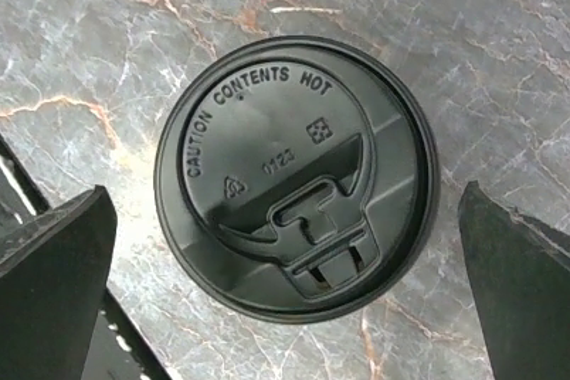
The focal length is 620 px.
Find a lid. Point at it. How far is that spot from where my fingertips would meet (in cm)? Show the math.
Where the fingertips would meet: pixel (285, 201), depth ~ 15.0 cm
Lid: pixel (297, 169), depth ~ 18.3 cm
Forward = object depth - fingertip depth = 18.3 - 15.0 = 3.3 cm
Right of the fingertips ~ 0.3 cm
Down from the fingertips ~ -0.6 cm
Total distance = sqrt(forward**2 + right**2 + down**2) = sqrt(3.3**2 + 0.3**2 + (-0.6)**2) = 3.4 cm
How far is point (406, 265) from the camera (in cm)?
17.6
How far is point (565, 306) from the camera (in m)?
0.093
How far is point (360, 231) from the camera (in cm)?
17.4
